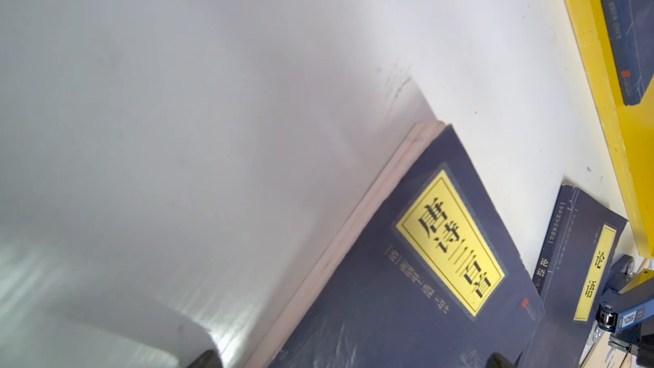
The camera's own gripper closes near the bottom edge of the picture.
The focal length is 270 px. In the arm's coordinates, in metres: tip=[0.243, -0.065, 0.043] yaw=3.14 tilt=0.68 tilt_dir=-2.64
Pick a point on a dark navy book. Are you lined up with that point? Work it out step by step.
Dark navy book: at (585, 229)
Spot straight below the gripper: (330, 340)
Offset right in the picture ≈ 0.262 m
Offset up in the picture ≈ 0.007 m
Picture right, in the arm's axes = (cos(yaw), sin(yaw)) = (cos(3.14), sin(3.14)) = (-1.000, 0.002)
Picture up, in the arm's axes = (-sin(yaw), cos(yaw)) = (-0.002, -1.000)
Move = offset right × picture right + offset up × picture up = 0.262 × (-1.000, 0.002) + 0.007 × (-0.002, -1.000) = (-0.262, -0.006) m
Goal = tip + move = (0.243, -0.065) + (-0.262, -0.006) = (-0.019, -0.071) m
Length of the move = √((-0.262)² + (-0.006)²) = 0.262 m
Lined up (within 0.02 m)? 0.262 ≥ 0.02, so no
